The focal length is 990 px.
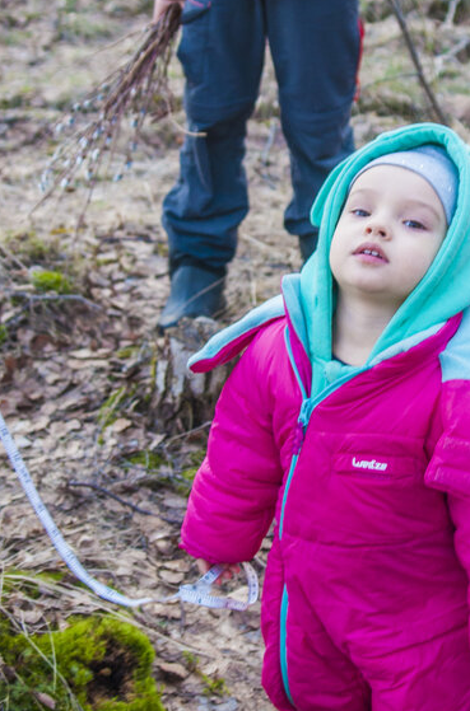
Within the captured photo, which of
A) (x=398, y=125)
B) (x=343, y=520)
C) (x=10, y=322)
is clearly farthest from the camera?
(x=398, y=125)

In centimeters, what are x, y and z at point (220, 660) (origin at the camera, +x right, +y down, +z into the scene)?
(-3, 86, 295)

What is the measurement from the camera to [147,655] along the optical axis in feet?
9.21

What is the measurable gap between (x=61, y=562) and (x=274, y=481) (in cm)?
123

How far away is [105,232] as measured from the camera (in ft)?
15.5

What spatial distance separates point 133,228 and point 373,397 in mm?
3045

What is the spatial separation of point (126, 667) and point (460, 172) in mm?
1659

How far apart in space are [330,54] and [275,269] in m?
1.20

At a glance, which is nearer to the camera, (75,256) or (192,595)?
(192,595)

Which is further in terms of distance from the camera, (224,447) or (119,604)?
(119,604)

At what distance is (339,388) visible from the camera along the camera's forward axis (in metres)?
1.93

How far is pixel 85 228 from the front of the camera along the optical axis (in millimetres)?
4722

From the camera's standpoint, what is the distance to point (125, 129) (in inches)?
222

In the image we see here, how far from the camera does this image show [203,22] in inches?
133

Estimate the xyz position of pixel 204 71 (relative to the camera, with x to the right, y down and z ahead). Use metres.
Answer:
(-0.11, -1.01, 3.45)

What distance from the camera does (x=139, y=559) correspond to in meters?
3.21

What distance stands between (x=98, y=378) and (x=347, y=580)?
2050 millimetres

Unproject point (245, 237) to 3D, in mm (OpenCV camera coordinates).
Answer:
(48, -554, 4603)

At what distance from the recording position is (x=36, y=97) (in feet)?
19.2

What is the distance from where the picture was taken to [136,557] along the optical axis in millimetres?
3216

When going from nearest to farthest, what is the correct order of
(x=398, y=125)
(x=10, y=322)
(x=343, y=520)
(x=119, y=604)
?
(x=343, y=520), (x=119, y=604), (x=10, y=322), (x=398, y=125)

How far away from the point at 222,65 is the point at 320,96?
14.4 inches

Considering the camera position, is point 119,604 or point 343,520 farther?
point 119,604
